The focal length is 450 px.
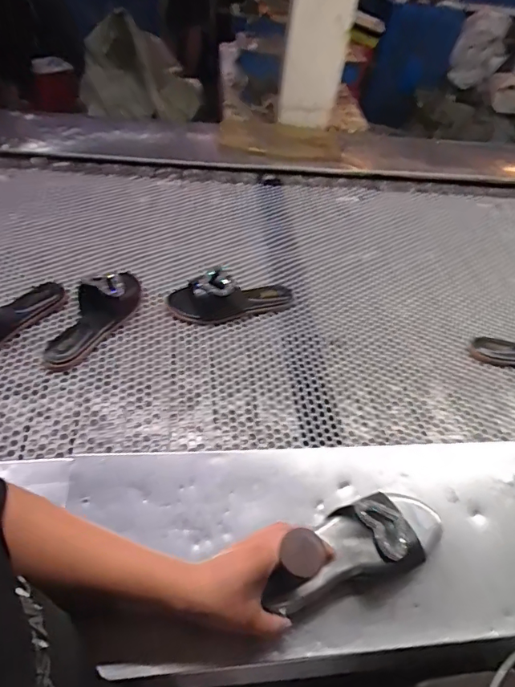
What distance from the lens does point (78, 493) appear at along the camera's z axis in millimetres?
553

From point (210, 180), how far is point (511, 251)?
2.538 feet

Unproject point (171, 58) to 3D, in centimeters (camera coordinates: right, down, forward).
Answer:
(-38.0, -125.3, 198.6)

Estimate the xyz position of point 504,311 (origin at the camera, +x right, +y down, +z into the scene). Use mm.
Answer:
(518, -66, 943)

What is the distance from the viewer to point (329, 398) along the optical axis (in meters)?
0.745

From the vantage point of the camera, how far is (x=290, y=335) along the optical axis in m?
0.840

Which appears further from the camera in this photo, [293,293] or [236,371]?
[293,293]

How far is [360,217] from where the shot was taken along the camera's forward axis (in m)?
1.160

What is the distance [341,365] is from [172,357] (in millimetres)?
297

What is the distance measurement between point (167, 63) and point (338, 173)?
1216mm

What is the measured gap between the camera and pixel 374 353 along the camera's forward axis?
832 mm

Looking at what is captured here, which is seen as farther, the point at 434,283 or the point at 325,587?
the point at 434,283

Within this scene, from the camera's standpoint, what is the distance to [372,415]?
2.413ft

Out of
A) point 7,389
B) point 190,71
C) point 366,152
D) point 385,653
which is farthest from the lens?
point 190,71

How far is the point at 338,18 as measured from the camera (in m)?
1.062

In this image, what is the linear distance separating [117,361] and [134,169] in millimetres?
709

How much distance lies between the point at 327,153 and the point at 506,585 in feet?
3.611

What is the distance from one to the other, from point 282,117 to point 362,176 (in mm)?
327

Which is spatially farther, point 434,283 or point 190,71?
point 190,71

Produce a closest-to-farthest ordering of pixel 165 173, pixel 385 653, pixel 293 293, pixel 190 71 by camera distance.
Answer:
pixel 385 653 < pixel 293 293 < pixel 165 173 < pixel 190 71

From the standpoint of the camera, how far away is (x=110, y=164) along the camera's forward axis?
1.263m

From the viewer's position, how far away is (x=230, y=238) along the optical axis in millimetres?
1184

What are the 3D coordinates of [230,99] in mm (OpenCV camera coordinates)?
(-90, -819, 1510)
